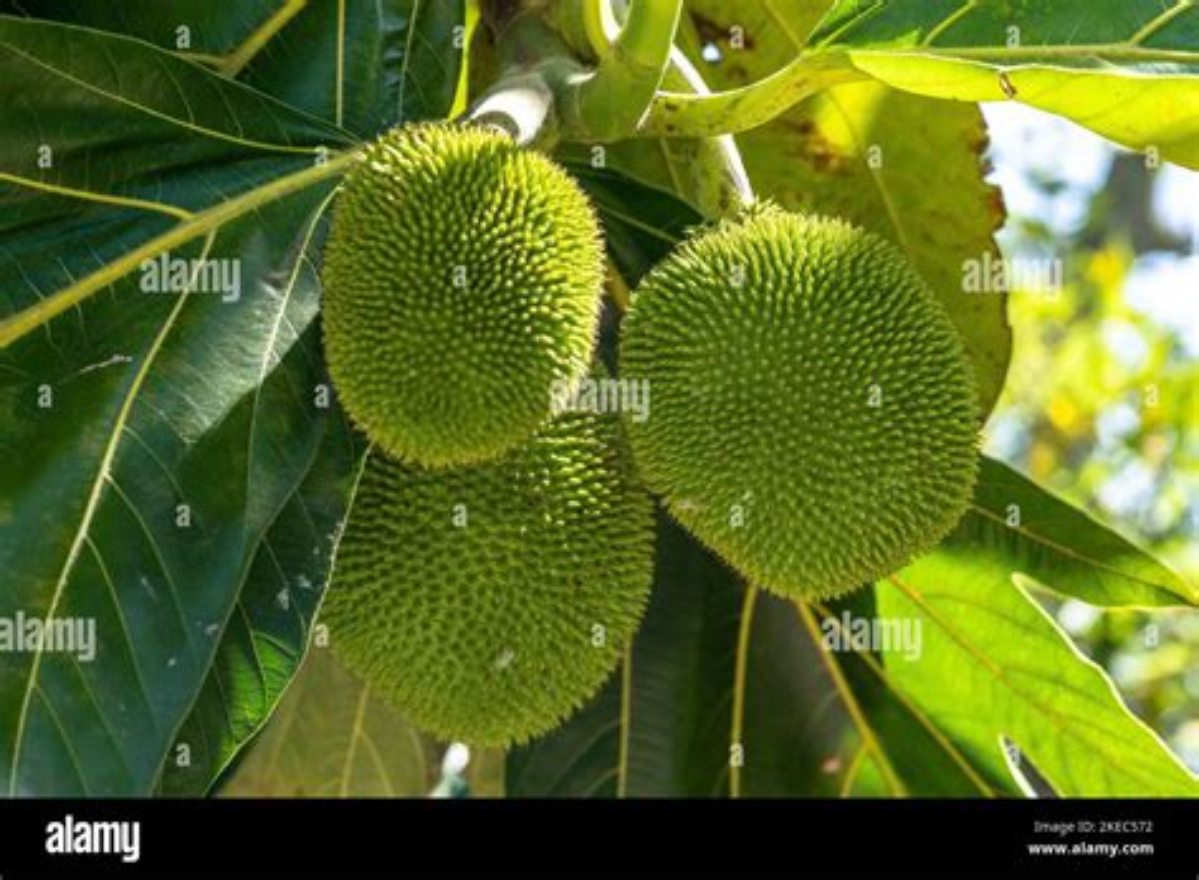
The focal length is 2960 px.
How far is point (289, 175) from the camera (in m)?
1.100
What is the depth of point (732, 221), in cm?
113.8
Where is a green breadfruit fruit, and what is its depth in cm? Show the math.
Position in the image: (803, 403)
Edge pixels: (712, 231), (894, 570)
Apparent size = √((894 - 712)² + (570 - 231)²) = 385 px
Real size ≈ 14.0 cm
Depth = focal length × real size / apparent size = 2960 × 14.0 / 385 = 107.6 cm
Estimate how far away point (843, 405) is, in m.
1.071
